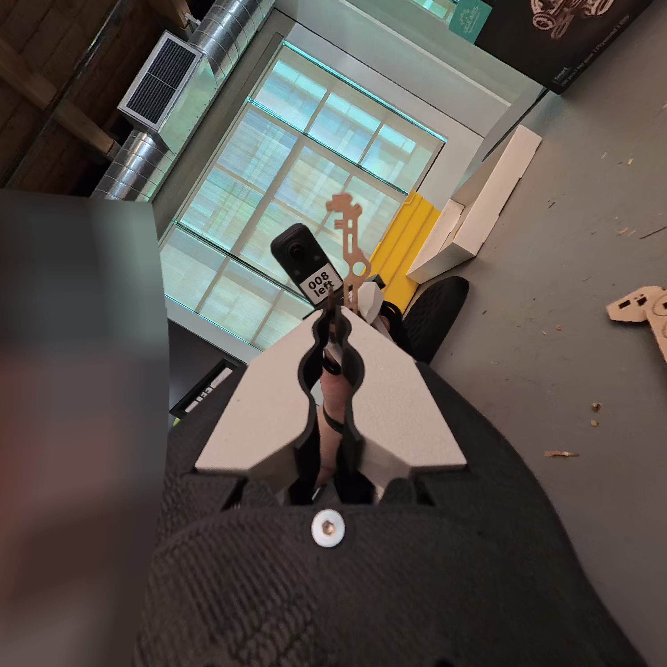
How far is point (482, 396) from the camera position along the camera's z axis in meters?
0.185

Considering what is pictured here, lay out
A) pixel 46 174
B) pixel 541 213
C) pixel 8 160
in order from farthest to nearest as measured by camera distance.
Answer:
pixel 46 174
pixel 8 160
pixel 541 213

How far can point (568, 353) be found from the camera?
0.141m

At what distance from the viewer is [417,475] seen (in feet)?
0.206

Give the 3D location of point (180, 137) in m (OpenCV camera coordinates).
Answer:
(-1.245, -1.593, 2.277)

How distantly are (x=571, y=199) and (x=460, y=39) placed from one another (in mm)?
3712

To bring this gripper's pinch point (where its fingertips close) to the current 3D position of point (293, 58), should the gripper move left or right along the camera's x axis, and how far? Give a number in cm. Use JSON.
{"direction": "left", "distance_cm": 43.2}

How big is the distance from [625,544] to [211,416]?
129mm

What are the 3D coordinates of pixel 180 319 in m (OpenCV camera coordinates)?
(-1.572, -0.141, 2.868)

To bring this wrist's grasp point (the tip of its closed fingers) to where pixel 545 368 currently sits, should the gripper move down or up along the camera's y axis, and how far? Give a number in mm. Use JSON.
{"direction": "down", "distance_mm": 32}

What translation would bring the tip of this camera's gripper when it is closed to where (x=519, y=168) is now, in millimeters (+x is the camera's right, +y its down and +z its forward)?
(225, -184, 182)

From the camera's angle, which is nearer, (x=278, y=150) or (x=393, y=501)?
(x=393, y=501)

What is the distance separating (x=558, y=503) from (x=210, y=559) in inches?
5.01

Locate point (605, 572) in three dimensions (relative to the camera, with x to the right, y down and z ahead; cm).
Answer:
(8.3, 7.3, 8.6)

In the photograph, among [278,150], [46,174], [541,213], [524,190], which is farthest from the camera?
[278,150]

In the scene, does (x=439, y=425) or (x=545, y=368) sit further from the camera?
(x=545, y=368)

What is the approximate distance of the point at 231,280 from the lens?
296.7 cm

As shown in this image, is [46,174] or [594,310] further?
[46,174]

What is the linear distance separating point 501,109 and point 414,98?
2.935 ft

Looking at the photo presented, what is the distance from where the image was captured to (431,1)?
2811 mm

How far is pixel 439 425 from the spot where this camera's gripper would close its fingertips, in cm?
9.2

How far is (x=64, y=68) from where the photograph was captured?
6.669 feet

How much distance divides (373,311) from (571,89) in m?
0.424

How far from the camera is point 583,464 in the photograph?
0.108 metres

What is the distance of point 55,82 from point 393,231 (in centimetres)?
307.5

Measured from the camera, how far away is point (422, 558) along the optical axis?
47 millimetres

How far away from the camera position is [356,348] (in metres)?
0.102
